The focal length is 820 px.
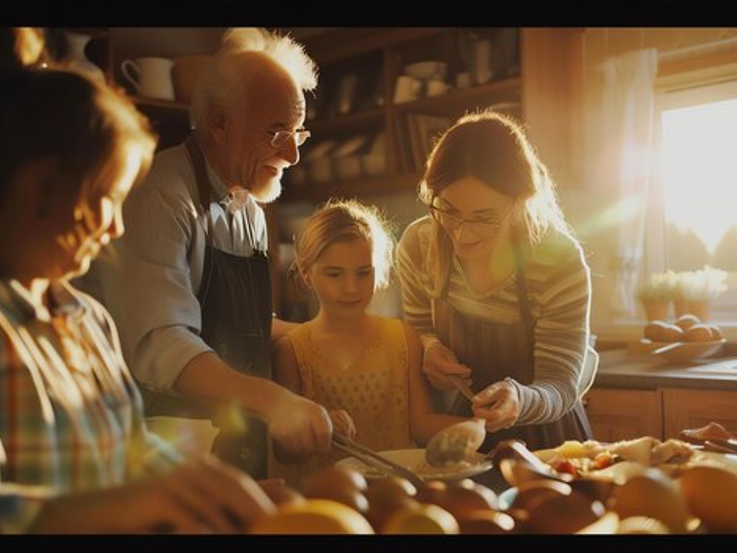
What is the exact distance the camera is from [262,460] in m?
0.71

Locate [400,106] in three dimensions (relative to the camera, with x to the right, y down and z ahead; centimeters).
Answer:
(7, -37, 180)

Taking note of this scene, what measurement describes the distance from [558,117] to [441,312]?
3.63 ft

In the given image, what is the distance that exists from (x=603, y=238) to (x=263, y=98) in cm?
133

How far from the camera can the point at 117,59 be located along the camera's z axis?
0.77 metres

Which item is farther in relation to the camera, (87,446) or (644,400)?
(644,400)

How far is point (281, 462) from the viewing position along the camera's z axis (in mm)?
700

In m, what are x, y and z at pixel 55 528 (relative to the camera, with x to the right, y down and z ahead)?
(-0.15, 0.12, 0.41)

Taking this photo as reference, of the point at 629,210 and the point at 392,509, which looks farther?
the point at 629,210

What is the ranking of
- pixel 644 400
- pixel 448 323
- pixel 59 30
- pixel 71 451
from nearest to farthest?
pixel 71 451 < pixel 59 30 < pixel 448 323 < pixel 644 400

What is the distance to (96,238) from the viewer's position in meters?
0.48

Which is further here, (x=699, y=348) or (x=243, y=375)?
(x=699, y=348)

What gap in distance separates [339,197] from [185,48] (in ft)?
0.91

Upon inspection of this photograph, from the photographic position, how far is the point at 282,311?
0.83 m

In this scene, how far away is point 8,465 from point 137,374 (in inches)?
6.5

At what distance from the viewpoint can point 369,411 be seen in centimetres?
90

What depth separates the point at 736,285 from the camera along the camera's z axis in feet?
6.10

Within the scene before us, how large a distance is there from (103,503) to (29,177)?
0.59ft

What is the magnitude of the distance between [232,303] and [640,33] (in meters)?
1.58

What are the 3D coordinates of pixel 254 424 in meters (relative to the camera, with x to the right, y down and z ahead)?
(-0.10, 0.12, 0.69)

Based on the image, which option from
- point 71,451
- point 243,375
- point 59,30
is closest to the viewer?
point 71,451

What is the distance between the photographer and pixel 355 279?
32.8 inches

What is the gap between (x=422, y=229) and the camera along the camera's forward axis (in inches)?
35.3
